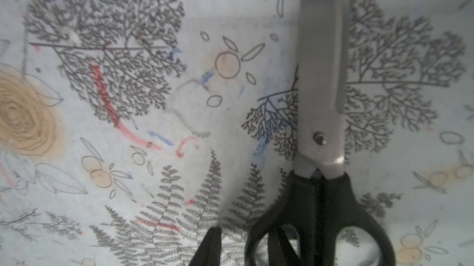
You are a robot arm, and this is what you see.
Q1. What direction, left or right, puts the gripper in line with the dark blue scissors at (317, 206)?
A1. Right

